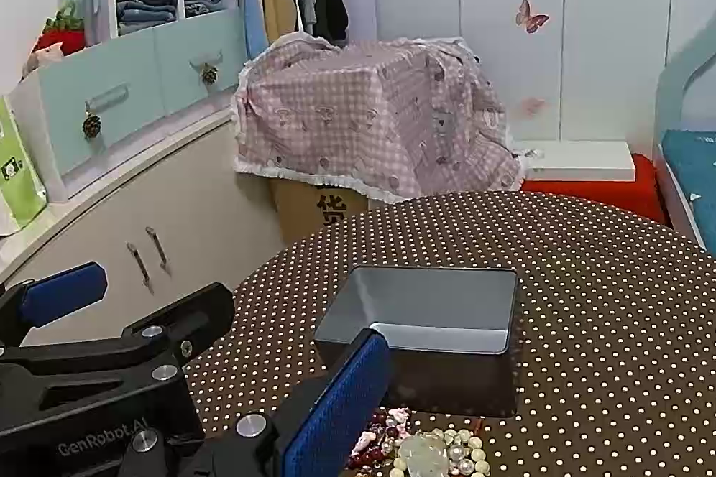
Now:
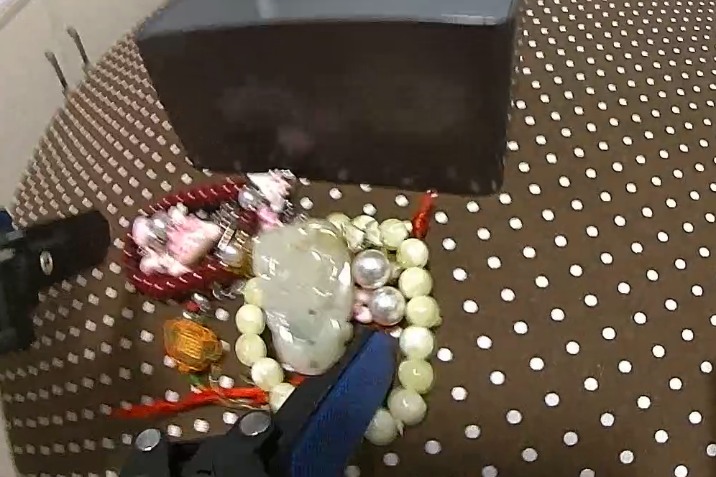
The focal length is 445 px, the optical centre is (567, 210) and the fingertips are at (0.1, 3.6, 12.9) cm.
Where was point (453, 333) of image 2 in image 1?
out of view
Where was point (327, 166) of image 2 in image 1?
[426, 404]
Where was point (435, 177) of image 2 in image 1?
[482, 408]
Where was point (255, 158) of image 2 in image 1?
[384, 398]
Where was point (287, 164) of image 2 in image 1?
[404, 402]
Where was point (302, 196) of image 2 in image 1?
[415, 419]
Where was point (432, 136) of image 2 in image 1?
[479, 392]
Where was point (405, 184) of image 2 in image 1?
[468, 412]
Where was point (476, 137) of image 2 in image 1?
[501, 392]
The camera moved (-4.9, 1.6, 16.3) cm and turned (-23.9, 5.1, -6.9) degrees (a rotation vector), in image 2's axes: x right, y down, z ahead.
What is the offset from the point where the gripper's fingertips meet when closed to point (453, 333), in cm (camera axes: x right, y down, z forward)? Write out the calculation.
Same point in image 1: out of view, so can't triangulate
Estimated depth ≈ 12.5 cm
Right of the camera ≈ -3.4 cm
Down from the camera ≈ 3.6 cm
Offset = (right, down, depth) − fingertips = (-3.4, 3.6, 12.5) − (0.1, 3.6, 12.9) = (-3.5, 0.0, -0.4) cm
Is that point where the fingertips would close? maybe
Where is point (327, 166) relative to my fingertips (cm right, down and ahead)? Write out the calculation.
Same point in image 1: (426, 404)
Lens distortion: noticeable, but triangulation still works here
Without the rotation = (426, 404) rotated by (23.9, -5.1, 6.9) degrees = (383, 191)
Shift in x = 383 − 327 = 56 px
Pixels from centre = 383 − 567 = -184 px
Depth = (focal length × move right − pixels from centre × move ahead) ÷ shift = (445 × (-4.9) − (-184) × 16.3) ÷ 56 = (-2180.5 − (-2999.2)) ÷ 56 = 818.7 ÷ 56 = 14.6 cm
Right of the camera ≈ -8.8 cm
Down from the camera ≈ -1.6 cm
Offset = (right, down, depth) − fingertips = (-8.8, -1.6, 14.6) − (0.1, 3.6, 12.9) = (-8.9, -5.2, 1.7) cm
Is that point where the fingertips would close? no
